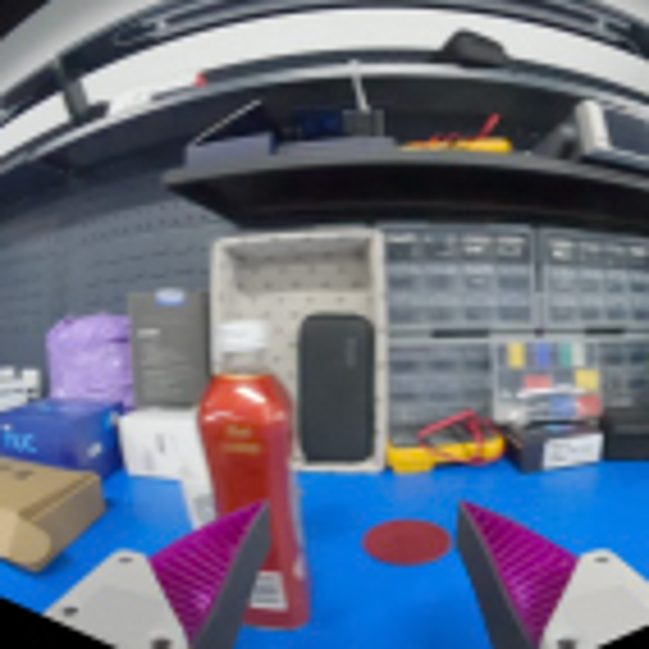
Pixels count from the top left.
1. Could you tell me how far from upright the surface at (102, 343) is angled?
about 3 deg
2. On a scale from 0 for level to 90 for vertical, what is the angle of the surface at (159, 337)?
about 89 deg
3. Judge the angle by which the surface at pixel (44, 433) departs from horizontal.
about 88 deg
